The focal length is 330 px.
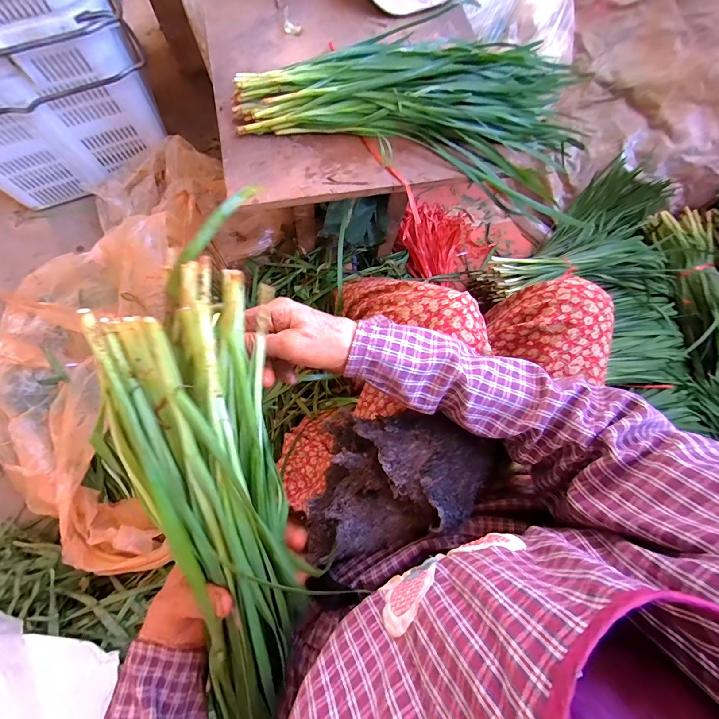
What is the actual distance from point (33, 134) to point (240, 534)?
3.339 feet

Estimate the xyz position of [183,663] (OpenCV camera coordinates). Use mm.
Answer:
(-143, 247, 268)

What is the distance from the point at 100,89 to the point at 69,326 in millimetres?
525

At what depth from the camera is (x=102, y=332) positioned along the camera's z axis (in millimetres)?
179

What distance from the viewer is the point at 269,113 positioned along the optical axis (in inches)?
17.90

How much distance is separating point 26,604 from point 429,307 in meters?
0.760

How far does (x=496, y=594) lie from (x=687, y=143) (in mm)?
1294

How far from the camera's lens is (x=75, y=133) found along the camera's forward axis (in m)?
0.758

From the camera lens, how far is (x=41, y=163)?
786 millimetres

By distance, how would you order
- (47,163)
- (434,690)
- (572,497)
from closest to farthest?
1. (434,690)
2. (572,497)
3. (47,163)

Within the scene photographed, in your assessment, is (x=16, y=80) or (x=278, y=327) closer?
(x=278, y=327)

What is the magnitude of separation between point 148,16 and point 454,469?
1672 mm

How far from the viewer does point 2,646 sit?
39.6cm

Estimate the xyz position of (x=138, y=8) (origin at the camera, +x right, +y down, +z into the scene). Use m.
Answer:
(-0.728, -1.156, 1.085)

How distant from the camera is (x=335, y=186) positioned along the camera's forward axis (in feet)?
1.497

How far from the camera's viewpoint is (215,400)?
0.200 metres

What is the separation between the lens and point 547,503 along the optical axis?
0.321 metres

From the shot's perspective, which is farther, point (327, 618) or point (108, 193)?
point (108, 193)

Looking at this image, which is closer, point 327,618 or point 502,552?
point 502,552

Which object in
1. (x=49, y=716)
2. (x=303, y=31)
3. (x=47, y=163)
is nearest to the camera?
(x=49, y=716)

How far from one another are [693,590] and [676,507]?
0.197ft

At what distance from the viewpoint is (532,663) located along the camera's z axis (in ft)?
0.398

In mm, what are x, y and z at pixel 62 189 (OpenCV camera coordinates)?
(-771, -442, 855)
